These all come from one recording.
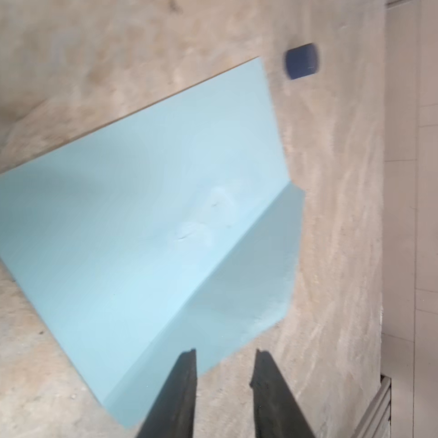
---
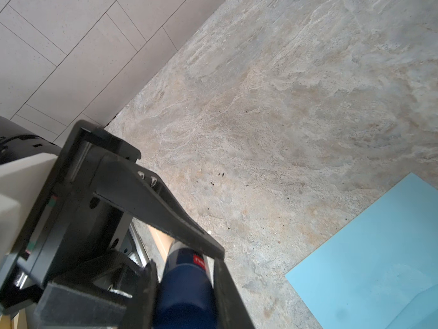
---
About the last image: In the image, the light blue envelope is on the right.
